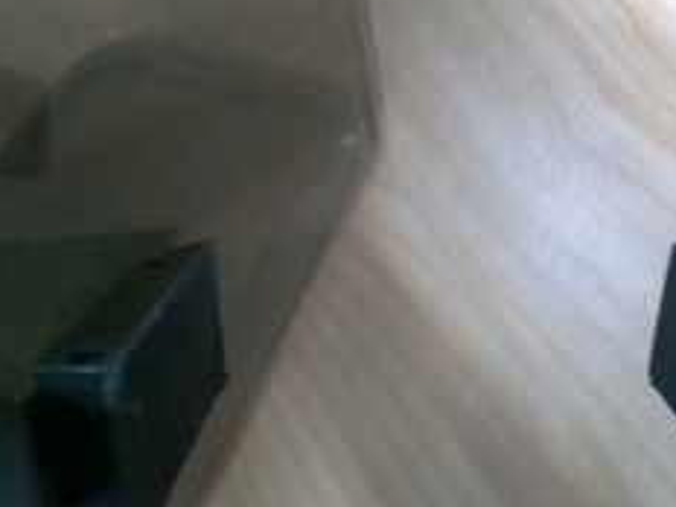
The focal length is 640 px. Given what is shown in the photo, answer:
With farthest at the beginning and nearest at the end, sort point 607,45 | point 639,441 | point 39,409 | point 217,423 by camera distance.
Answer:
1. point 607,45
2. point 217,423
3. point 639,441
4. point 39,409

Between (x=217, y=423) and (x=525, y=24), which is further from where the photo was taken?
(x=525, y=24)

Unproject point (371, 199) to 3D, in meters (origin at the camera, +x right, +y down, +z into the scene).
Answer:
(0.009, -0.015, 0.171)

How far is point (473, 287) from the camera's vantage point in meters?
0.153

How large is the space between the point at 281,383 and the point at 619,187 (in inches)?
3.80

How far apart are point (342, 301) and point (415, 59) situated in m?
0.080

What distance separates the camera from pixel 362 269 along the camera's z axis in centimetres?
16.2

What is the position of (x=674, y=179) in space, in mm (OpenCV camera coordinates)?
(83, -18, 152)

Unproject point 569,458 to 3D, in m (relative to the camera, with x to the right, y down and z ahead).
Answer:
(0.049, 0.043, 0.130)

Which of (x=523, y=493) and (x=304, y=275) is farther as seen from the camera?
(x=304, y=275)

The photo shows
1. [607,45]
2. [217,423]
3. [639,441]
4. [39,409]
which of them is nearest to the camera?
[39,409]

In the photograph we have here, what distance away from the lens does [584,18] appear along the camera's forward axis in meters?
0.181

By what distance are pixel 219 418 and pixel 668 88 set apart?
144 millimetres

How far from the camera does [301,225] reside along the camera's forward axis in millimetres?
173

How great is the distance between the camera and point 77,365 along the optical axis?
0.229 feet

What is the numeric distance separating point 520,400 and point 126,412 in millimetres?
93

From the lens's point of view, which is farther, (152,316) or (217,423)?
(217,423)

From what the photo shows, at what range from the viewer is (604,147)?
16.1 cm

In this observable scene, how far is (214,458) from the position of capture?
0.151 metres

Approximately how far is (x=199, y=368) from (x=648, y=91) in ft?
0.457

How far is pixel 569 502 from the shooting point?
0.126 metres

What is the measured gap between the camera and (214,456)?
151mm
